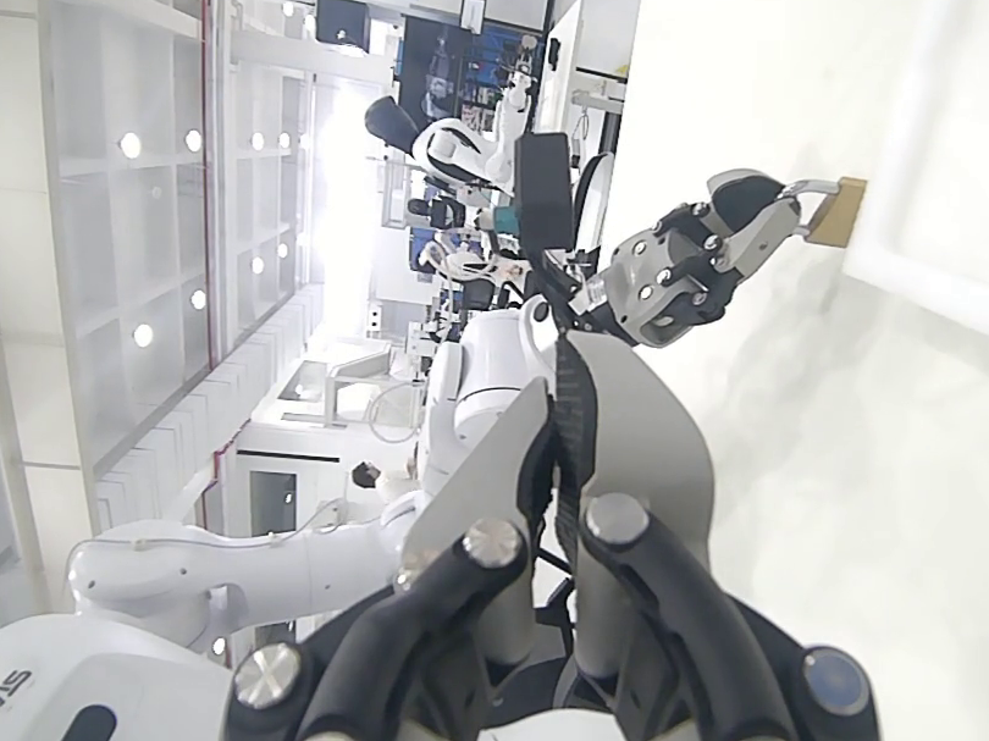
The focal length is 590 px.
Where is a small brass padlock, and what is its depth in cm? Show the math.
Pixel: (839, 211)
Opposite edges: (823, 245), (847, 177)
Span in the image = sqrt((847 - 823)^2 + (245 - 177)^2) = 72 px
Actual span: about 4.0 cm
Distance = focal length * actual span / span in the image = 590 * 4.0 / 72 = 32.8 cm
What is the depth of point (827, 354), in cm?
37.8
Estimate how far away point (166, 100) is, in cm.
437.9
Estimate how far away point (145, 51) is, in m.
4.072
